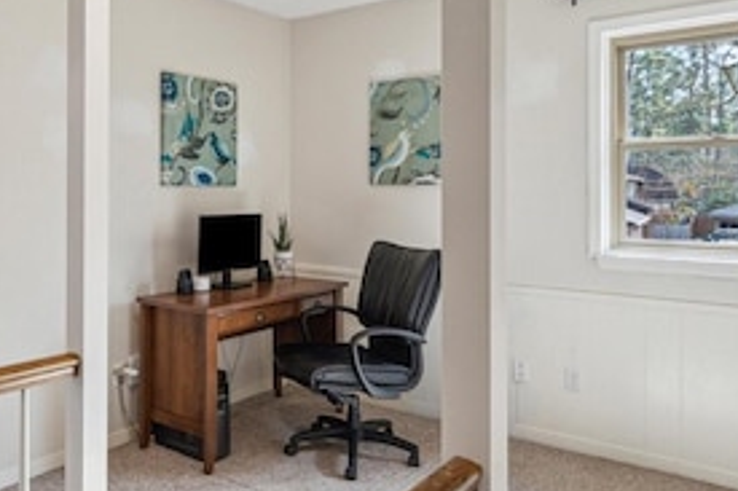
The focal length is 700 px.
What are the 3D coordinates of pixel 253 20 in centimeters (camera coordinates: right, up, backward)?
(-73, 139, -418)

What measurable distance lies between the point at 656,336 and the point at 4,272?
115 inches

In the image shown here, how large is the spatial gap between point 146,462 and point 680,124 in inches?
115

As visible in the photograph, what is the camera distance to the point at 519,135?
12.5 feet

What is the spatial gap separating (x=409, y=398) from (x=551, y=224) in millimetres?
1281

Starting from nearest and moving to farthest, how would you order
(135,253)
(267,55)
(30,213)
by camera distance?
1. (30,213)
2. (135,253)
3. (267,55)

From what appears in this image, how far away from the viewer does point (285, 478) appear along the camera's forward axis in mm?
3152

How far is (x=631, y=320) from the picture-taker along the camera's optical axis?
3636 mm

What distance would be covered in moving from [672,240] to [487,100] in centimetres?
282

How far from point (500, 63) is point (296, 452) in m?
2.68

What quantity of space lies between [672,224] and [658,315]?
445 mm

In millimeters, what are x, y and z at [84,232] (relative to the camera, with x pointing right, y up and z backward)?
(-790, 36, -1814)

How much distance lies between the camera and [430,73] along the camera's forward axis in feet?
13.4

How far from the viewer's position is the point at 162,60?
3528 mm

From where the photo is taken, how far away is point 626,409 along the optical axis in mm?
3677

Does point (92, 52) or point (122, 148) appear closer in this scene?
point (92, 52)

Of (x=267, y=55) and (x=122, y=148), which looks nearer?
(x=122, y=148)

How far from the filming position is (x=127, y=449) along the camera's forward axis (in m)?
3.32

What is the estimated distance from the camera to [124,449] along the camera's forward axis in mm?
3319

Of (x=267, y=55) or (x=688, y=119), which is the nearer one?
(x=688, y=119)

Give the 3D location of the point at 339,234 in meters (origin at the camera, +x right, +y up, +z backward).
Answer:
(-0.23, 0.08, -4.43)

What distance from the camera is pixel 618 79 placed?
12.2 ft

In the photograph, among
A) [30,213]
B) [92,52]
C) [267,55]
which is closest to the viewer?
[92,52]
